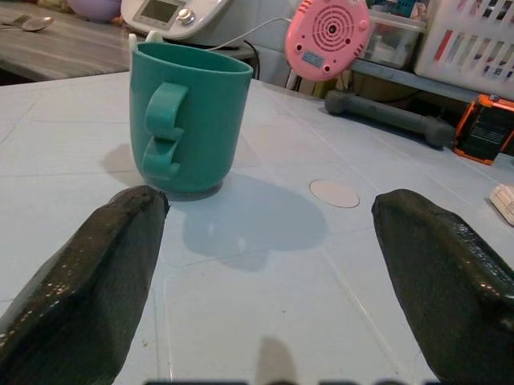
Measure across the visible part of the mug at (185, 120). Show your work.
Real size ≈ 7.3 cm
Edge pixels: (129, 109), (238, 132)
Size in pixels = √((238 − 129)² + (132 − 109)²) = 111 px
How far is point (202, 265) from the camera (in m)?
0.19
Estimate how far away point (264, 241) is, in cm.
22.1
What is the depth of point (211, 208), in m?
0.24
